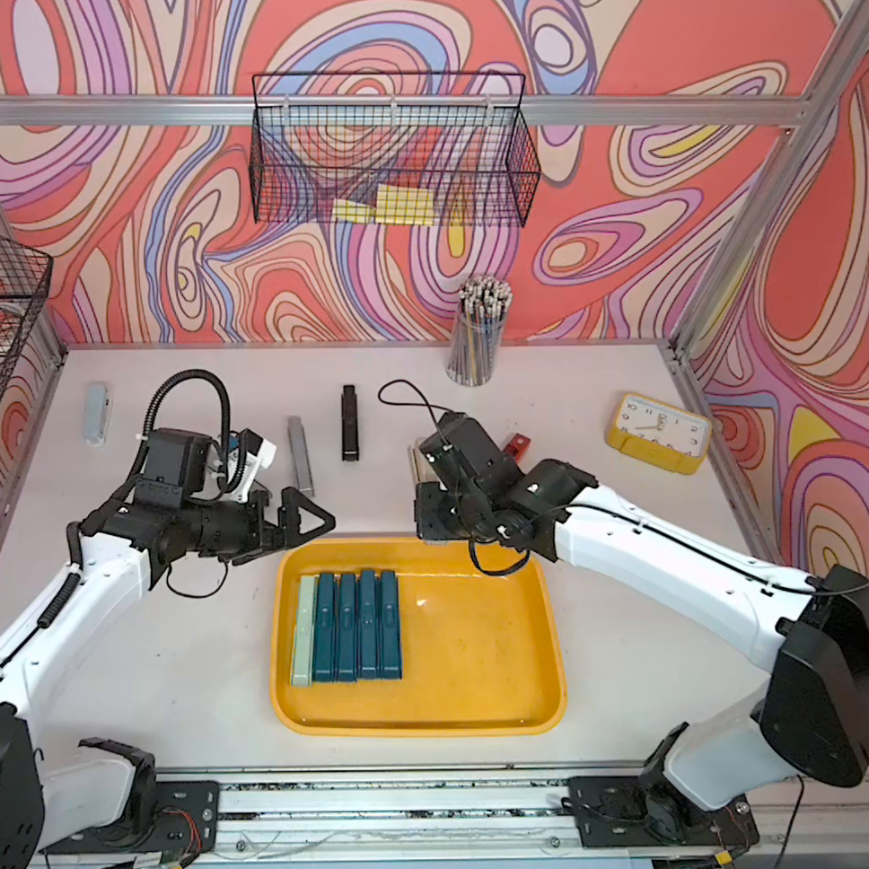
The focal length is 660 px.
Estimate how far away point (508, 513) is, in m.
0.590
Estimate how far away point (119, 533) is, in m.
0.582
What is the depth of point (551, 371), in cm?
120.4
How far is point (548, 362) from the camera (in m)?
1.215
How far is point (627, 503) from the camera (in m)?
0.559
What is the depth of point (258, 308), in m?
1.208
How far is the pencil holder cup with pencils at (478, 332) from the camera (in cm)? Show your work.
Physical span: about 20.8 cm
Edge pixels: (466, 389), (490, 274)
Span in the image = sqrt((490 - 466)^2 + (389 - 274)^2) = 117 px
Depth = focal length * physical span / span in the image = 660 * 20.8 / 117 = 117.3 cm
